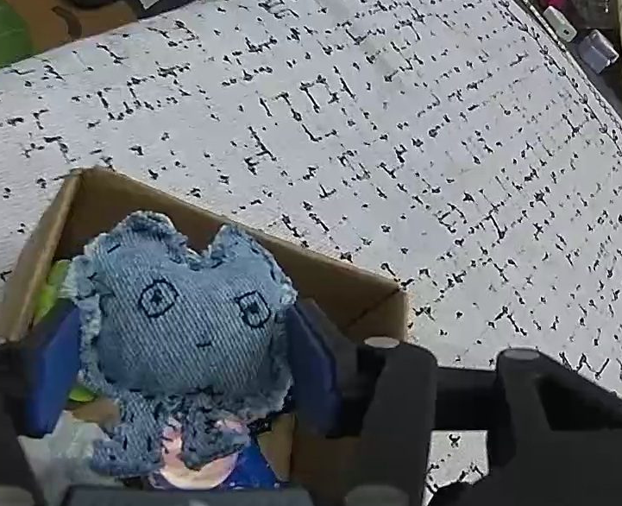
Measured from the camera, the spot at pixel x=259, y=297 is 0.154 m away.
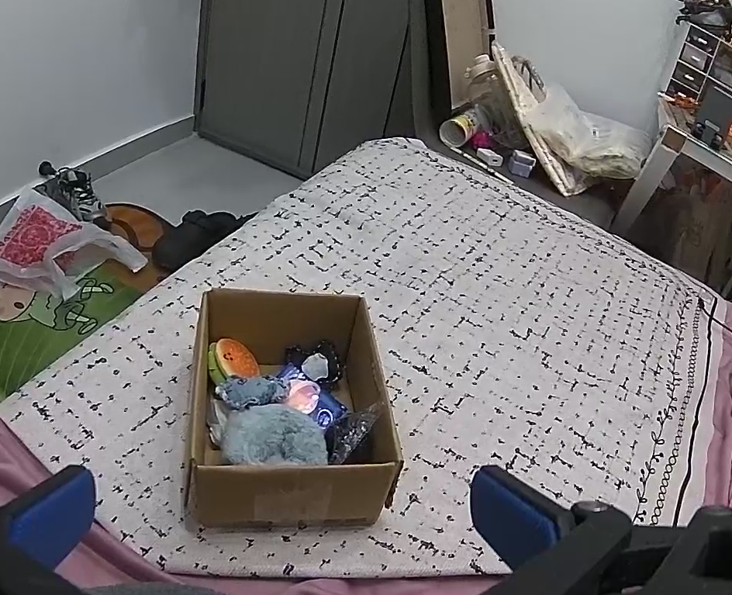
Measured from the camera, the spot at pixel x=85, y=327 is 1.147 m away.
